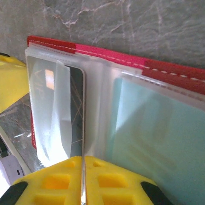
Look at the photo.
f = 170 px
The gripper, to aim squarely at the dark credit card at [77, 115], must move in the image up.
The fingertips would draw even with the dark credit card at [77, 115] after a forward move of 11 mm.
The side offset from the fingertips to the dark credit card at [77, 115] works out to 4 mm left.
